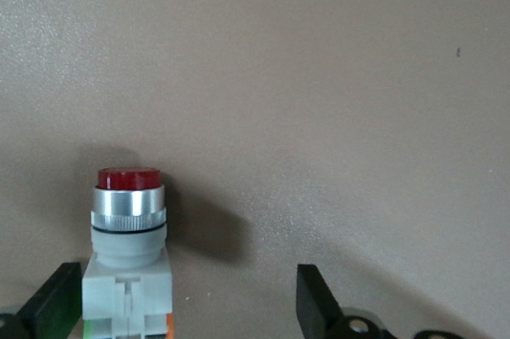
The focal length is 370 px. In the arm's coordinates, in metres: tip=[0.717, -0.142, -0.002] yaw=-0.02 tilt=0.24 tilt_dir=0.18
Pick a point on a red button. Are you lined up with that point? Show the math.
Red button: pixel (128, 271)
Going straight down, the gripper lands at: (188, 282)
Gap right in the image ≈ -0.026 m
Gap up in the image ≈ 0.019 m
Image right, in the arm's axes = (cos(yaw), sin(yaw)) = (cos(-0.02), sin(-0.02)) = (1.000, -0.020)
Image up, in the arm's axes = (-sin(yaw), cos(yaw)) = (0.020, 1.000)
Move = gap right × image right + gap up × image up = -0.026 × (1.000, -0.020) + 0.019 × (0.020, 1.000) = (-0.026, 0.020) m
Target = tip + move = (0.717, -0.142) + (-0.026, 0.020) = (0.691, -0.122) m
Length of the move = √((-0.026)² + 0.020²) = 0.033 m
Lined up (within 0.02 m)? 0.033 ≥ 0.02, so no
